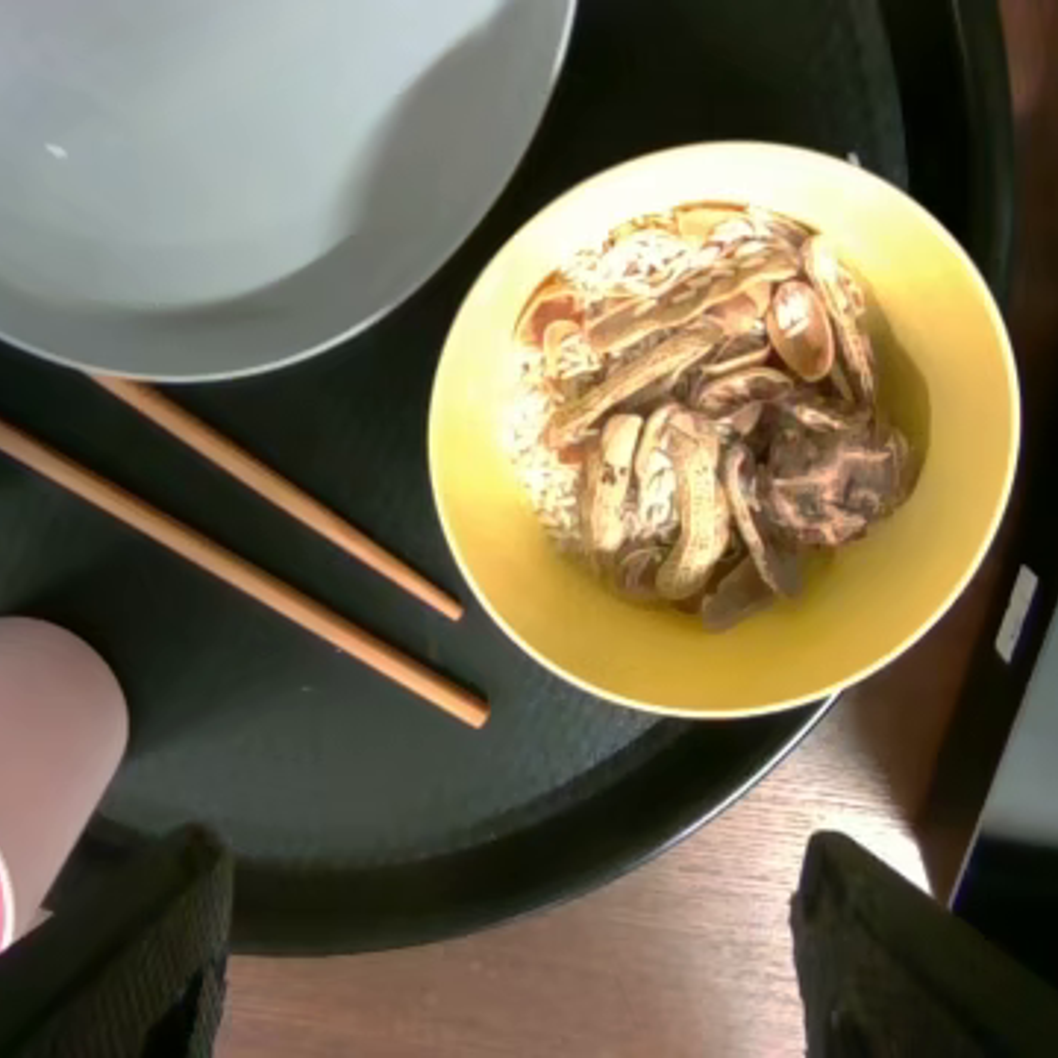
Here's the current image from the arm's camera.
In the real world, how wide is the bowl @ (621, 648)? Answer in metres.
0.120 metres
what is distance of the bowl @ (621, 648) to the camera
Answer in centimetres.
22.7 centimetres
